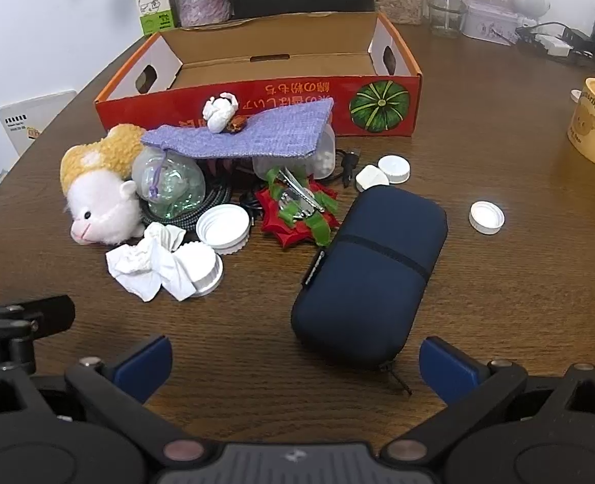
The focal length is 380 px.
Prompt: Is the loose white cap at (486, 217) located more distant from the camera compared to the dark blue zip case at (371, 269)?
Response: Yes

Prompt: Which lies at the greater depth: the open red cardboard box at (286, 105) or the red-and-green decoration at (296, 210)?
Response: That's the open red cardboard box.

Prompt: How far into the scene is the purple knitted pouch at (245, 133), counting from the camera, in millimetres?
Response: Roughly 279 mm from the viewpoint.

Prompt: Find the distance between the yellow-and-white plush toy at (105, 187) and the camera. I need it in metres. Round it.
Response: About 0.28 m.

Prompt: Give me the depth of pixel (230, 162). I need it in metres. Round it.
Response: It's about 0.32 m away.

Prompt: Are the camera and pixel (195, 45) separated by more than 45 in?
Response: No

